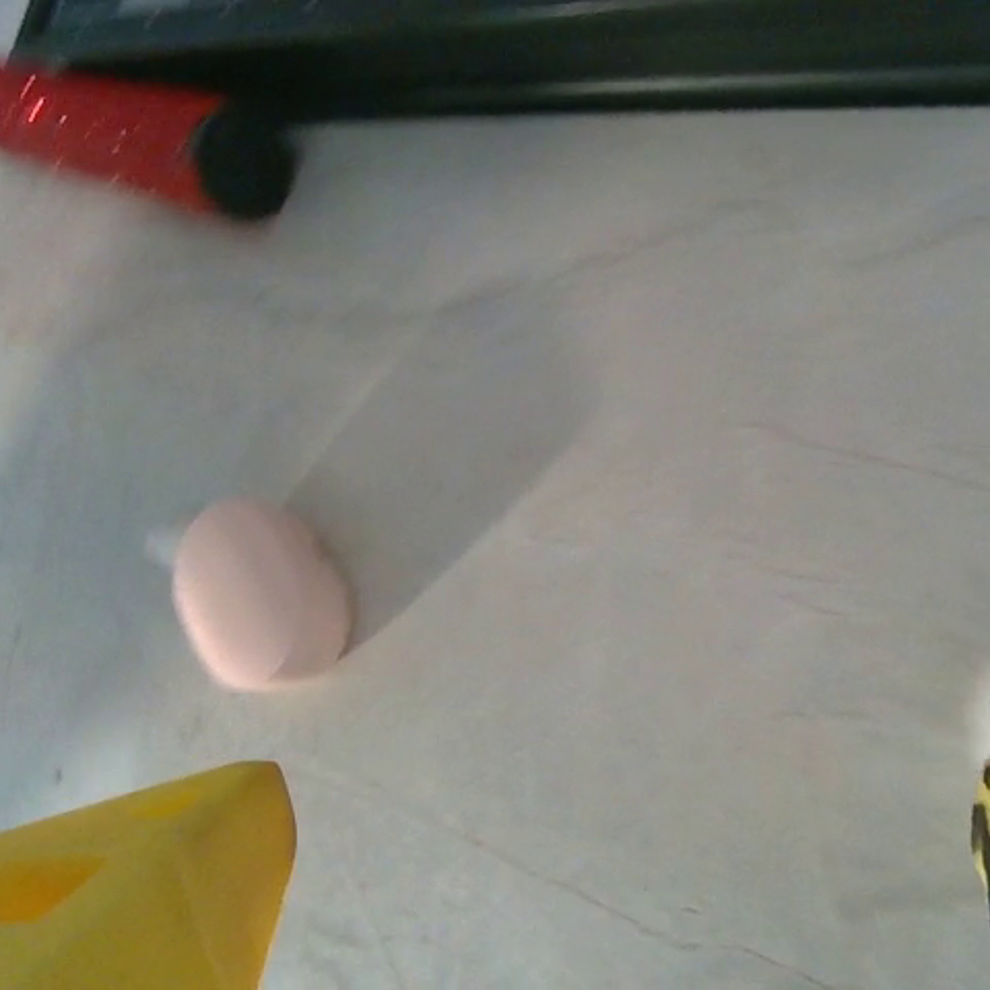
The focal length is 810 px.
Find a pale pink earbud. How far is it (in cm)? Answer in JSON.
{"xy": [262, 599], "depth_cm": 22.1}
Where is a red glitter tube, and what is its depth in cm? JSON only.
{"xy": [207, 153], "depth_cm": 26.0}
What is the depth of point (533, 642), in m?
0.213
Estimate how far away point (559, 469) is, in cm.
22.0
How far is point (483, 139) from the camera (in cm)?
25.6
